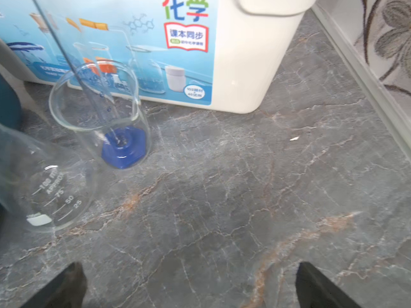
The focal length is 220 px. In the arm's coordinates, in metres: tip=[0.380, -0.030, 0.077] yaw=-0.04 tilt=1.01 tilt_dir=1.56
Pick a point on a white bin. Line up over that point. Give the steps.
White bin: at (242, 50)
Going straight down, the gripper lands at: (193, 282)
Error right in the image ≈ 0.037 m
Error up in the image ≈ 0.129 m
Image right, in the arm's axes = (cos(yaw), sin(yaw)) = (cos(-0.04), sin(-0.04)) = (0.999, -0.040)
Image up, in the arm's axes = (-sin(yaw), cos(yaw)) = (0.040, 0.999)
Move = error right × image right + error up × image up = 0.037 × (0.999, -0.040) + 0.129 × (0.040, 0.999) = (0.042, 0.127) m
New position = tip + move = (0.380, -0.030) + (0.042, 0.127) = (0.422, 0.097) m
Length of the move = √(0.042² + 0.127²) = 0.134 m
Lined up before the move (within 0.02 m)? 0.134 ≥ 0.02, so no
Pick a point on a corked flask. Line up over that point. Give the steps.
Corked flask: at (10, 172)
Going straight down, the gripper lands at: (193, 282)
Error right in the image ≈ -0.102 m
Error up in the image ≈ 0.047 m
Image right, in the arm's axes = (cos(yaw), sin(yaw)) = (cos(-0.04), sin(-0.04)) = (0.999, -0.040)
Image up, in the arm's axes = (-sin(yaw), cos(yaw)) = (0.040, 0.999)
Move = error right × image right + error up × image up = -0.102 × (0.999, -0.040) + 0.047 × (0.040, 0.999) = (-0.100, 0.051) m
New position = tip + move = (0.380, -0.030) + (-0.100, 0.051) = (0.280, 0.021) m
Length of the move = √((-0.100)² + 0.051²) = 0.112 m
Lined up before the move (within 0.02 m)? 0.112 ≥ 0.02, so no
